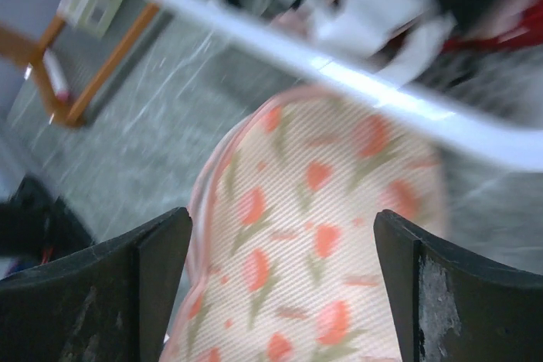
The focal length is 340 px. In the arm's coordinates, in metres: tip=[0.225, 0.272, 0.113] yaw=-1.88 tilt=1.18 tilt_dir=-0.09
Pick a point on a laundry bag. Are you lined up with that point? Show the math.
Laundry bag: at (317, 164)
Spot straight below the gripper: (341, 230)
Gap right in the image ≈ -0.011 m
Gap up in the image ≈ 0.042 m
Image right, in the arm's axes = (cos(yaw), sin(yaw)) = (cos(-1.88), sin(-1.88)) = (-0.304, -0.953)
Image up, in the arm's axes = (-sin(yaw), cos(yaw)) = (0.953, -0.304)
Move = gap right × image right + gap up × image up = -0.011 × (-0.304, -0.953) + 0.042 × (0.953, -0.304) = (0.043, -0.002) m
Goal = tip + move = (0.225, 0.272) + (0.043, -0.002) = (0.268, 0.270) m
Length of the move = √(0.043² + (-0.002)²) = 0.043 m
Lined up (within 0.02 m)? 0.043 ≥ 0.02, so no
